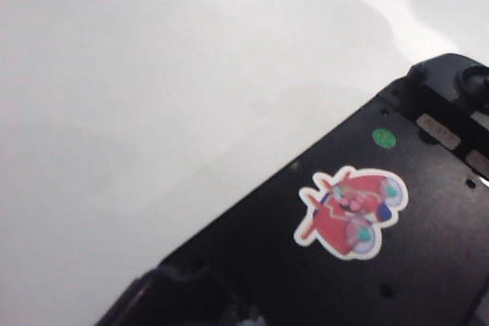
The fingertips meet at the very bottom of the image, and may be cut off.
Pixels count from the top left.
Prompt: How far away is the red cartoon sticker at pixel column 353, row 203 from the hand's fingertips in millimetres? Number only.
Response: 72

